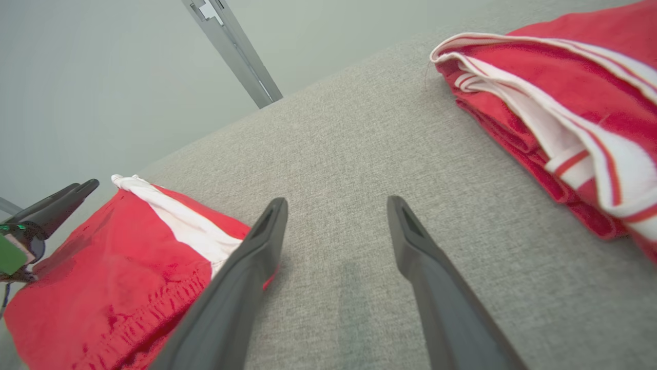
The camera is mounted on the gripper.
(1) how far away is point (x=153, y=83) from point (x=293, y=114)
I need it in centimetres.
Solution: 50.0 centimetres
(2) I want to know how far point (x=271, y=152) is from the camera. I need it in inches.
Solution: 9.3 inches
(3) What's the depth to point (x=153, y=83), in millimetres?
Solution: 575 millimetres
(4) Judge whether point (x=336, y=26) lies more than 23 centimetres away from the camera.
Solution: yep
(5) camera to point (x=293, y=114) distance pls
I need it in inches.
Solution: 10.8 inches
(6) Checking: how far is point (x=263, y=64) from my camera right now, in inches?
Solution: 23.4 inches
